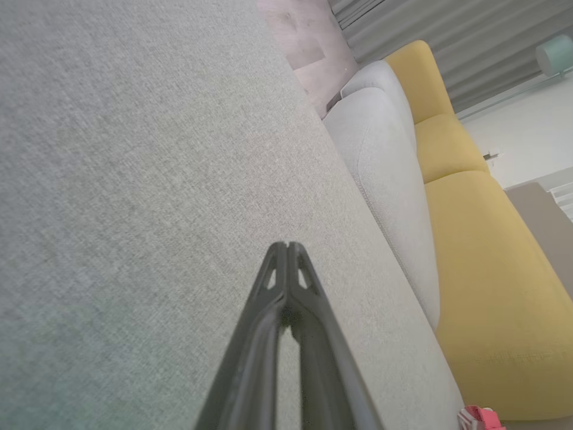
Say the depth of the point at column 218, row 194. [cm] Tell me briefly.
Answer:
17.4cm or so.
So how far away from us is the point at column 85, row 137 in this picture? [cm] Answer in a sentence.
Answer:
It's roughly 12.5cm from the lens.
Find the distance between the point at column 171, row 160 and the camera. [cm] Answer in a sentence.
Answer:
I'd say 15.6cm.
